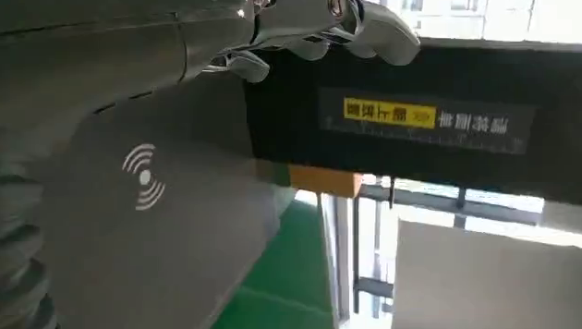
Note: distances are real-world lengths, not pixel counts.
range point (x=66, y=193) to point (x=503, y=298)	355 cm.
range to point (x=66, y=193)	27 cm.
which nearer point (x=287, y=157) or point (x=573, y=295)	Point (x=287, y=157).
